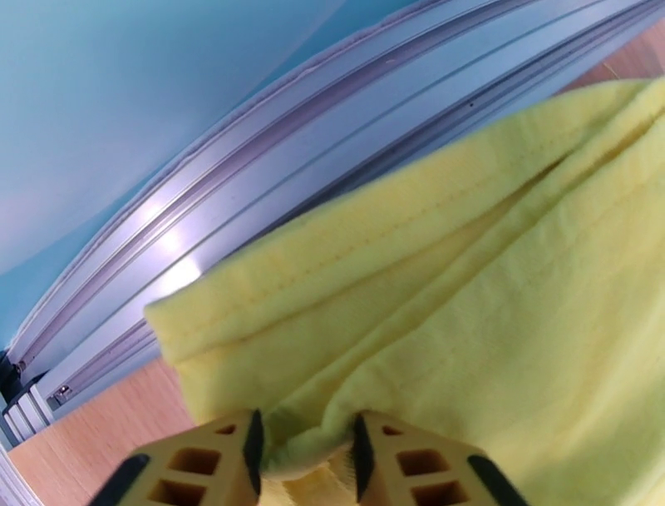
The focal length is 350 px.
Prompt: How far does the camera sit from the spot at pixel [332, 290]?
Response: 9 cm

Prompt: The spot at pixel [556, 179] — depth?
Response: 8 cm

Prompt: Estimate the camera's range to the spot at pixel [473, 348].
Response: 9 cm

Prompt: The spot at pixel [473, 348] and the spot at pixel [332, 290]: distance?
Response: 4 cm

